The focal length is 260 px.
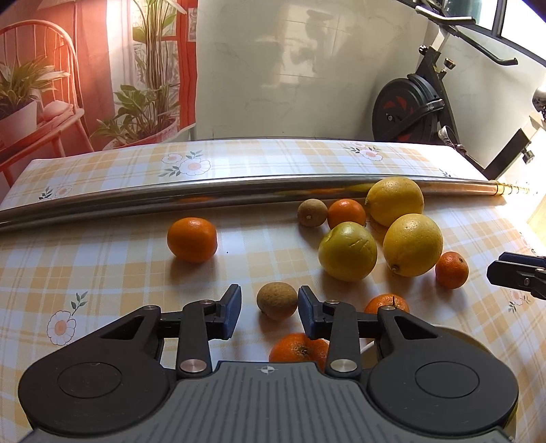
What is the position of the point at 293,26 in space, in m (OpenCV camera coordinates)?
(0.120, -0.990, 0.941)

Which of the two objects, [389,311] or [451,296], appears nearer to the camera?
[389,311]

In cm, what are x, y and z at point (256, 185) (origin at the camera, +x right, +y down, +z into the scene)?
(-1.1, -4.3, 24.2)

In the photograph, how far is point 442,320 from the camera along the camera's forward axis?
182 millimetres

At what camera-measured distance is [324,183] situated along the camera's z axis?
255 millimetres

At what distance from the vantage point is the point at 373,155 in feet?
1.23

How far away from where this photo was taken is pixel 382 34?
39.17 inches

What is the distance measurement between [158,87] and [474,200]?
0.98 meters

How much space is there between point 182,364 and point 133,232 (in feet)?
0.62

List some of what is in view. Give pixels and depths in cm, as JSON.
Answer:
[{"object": "exercise bike", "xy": [410, 106], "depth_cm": 97.9}, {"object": "checked tablecloth", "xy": [102, 273], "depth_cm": 18.2}, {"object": "long steel pole", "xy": [239, 191], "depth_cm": 23.9}, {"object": "lone tangerine", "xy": [192, 239], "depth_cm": 18.5}]

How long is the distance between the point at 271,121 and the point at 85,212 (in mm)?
1275

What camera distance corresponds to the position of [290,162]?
0.33 m

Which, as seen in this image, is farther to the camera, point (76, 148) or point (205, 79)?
point (205, 79)

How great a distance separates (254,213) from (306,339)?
14.0 centimetres

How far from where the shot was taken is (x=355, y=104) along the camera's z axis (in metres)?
1.32

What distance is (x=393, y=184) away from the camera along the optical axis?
230mm

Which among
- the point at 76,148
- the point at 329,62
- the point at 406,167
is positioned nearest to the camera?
the point at 406,167

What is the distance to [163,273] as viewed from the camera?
0.628 feet
